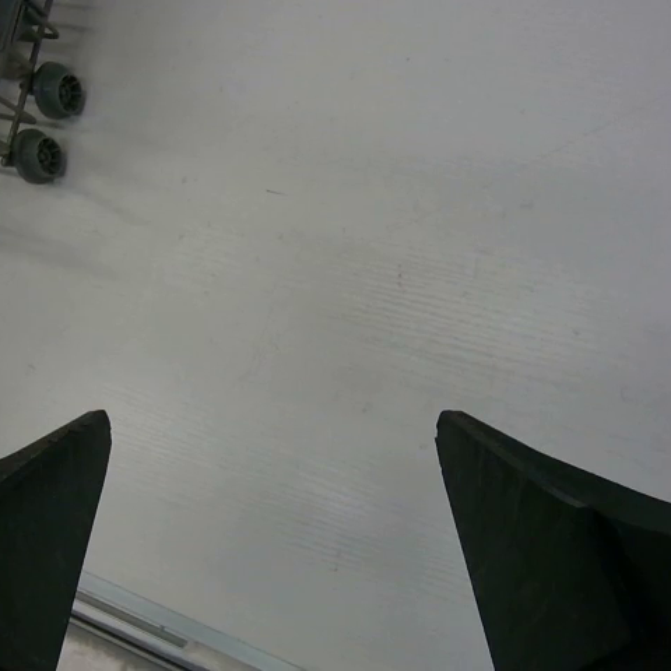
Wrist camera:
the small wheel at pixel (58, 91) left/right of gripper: left
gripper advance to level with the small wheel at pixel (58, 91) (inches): 11.0
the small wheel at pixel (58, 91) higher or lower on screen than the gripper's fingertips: higher
